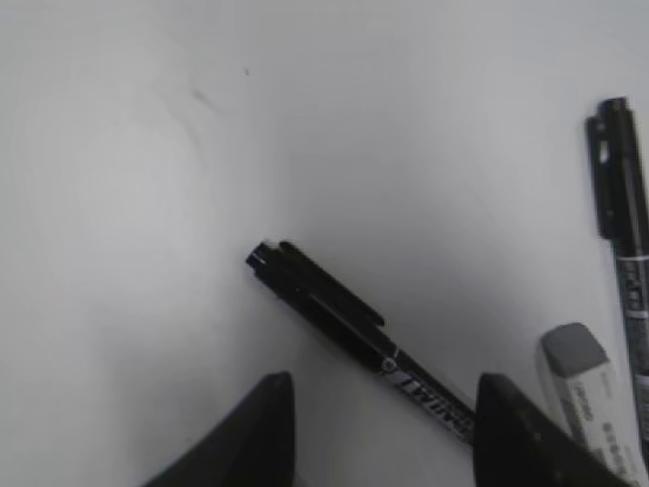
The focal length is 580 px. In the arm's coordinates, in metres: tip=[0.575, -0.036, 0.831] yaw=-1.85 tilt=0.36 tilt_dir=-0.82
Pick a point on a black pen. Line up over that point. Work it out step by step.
Black pen: pixel (294, 277)
Going straight down, the gripper lands at: (347, 357)
Offset right in the image ~ -0.016 m
Offset up in the image ~ 0.024 m
Image right, in the arm's axes = (cos(yaw), sin(yaw)) = (cos(-1.85), sin(-1.85)) = (-0.276, -0.961)
Image up, in the arm's axes = (-sin(yaw), cos(yaw)) = (0.961, -0.276)
Move = offset right * image right + offset up * image up = -0.016 * (-0.276, -0.961) + 0.024 * (0.961, -0.276) = (0.027, 0.009) m
Goal = tip + move = (0.575, -0.036) + (0.027, 0.009) = (0.602, -0.027) m
Length of the move = sqrt(0.027**2 + 0.009**2) = 0.028 m
Lined up to begin with (within 0.02 m)? 0.028 >= 0.02, so no
